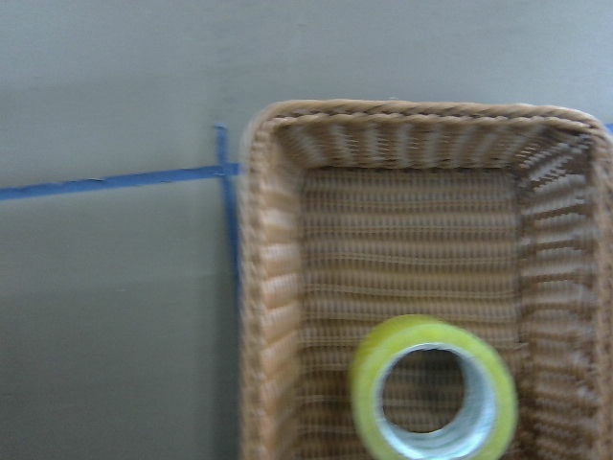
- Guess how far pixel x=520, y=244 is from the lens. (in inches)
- Roughly 14.1 inches from the viewpoint.
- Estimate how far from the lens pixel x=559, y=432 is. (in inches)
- 12.6 inches or so.
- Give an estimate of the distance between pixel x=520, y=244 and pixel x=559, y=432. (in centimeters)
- ~14.0 centimeters
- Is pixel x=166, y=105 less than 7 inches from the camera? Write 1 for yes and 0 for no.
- 0
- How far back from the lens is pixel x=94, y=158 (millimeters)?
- Somewhere near 369 millimeters.
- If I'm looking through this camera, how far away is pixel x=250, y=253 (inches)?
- Its depth is about 11.8 inches.
